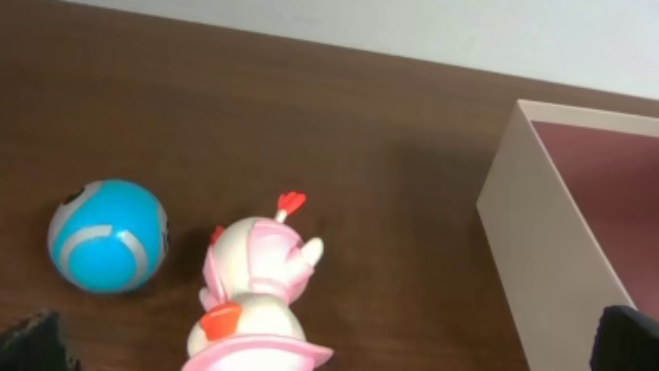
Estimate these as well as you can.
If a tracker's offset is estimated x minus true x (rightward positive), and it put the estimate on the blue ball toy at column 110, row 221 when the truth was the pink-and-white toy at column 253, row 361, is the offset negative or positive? negative
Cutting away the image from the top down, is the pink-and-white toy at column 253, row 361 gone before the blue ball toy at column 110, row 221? no
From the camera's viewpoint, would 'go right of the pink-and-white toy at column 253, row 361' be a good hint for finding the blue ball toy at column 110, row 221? no
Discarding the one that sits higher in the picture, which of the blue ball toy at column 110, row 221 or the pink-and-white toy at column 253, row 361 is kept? the pink-and-white toy
